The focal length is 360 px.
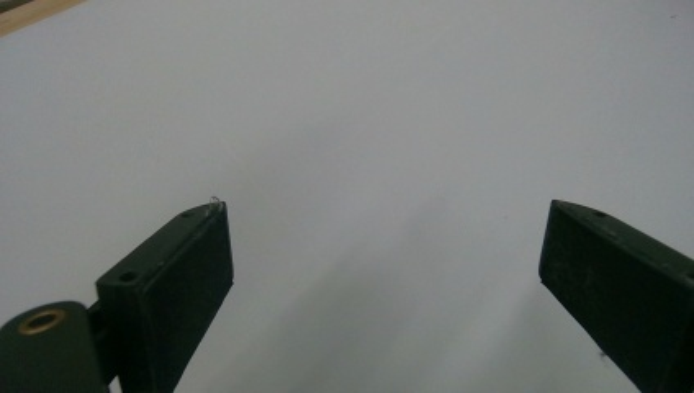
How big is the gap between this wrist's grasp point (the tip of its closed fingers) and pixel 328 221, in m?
0.051

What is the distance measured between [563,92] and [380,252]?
5.56 inches

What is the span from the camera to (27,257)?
15.9cm

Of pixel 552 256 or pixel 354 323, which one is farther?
pixel 354 323

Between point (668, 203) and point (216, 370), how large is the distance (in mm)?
201

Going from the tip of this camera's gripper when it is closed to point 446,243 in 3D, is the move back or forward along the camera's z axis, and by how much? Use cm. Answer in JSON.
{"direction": "forward", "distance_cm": 3.9}

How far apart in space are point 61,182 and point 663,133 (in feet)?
1.007

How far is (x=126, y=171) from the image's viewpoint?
0.601 ft

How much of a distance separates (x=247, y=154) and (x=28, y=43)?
20.4cm

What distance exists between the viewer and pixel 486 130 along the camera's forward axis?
0.185 metres

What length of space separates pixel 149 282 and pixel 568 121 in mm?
202

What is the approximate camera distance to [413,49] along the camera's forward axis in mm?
223

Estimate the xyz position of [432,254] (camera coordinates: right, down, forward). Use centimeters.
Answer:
(3.6, 2.5, 15.0)

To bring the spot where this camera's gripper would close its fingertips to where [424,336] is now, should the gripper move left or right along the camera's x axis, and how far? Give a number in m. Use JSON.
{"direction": "right", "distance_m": 0.019}

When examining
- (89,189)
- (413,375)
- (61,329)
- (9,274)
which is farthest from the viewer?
(89,189)

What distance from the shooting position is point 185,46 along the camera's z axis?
0.238 m

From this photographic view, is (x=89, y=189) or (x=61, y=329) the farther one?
(x=89, y=189)

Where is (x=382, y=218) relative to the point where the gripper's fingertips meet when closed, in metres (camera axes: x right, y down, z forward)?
(0.006, 0.003, 0.047)

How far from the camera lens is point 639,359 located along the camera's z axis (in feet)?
0.227

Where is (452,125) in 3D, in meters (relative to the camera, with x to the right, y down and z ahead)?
(0.056, -0.038, 0.188)

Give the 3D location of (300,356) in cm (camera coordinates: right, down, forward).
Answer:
(-1.8, 5.9, 13.1)

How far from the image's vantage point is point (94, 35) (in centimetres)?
25.1

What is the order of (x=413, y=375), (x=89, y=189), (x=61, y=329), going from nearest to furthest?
(x=61, y=329) < (x=413, y=375) < (x=89, y=189)

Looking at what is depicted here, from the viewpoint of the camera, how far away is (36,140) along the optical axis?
19.8 cm

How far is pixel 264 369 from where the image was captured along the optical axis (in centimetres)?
12.9

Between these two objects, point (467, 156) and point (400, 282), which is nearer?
point (400, 282)

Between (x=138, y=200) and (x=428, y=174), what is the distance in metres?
0.142
